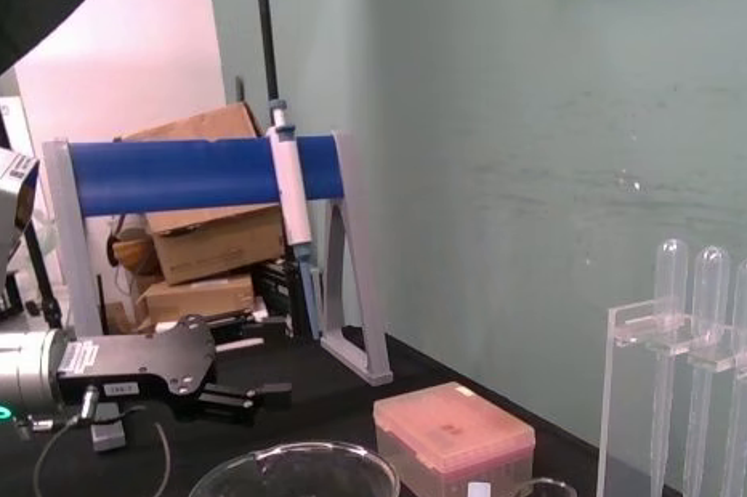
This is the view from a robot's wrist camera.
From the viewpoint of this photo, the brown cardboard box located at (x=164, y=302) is 70.7 inches away.
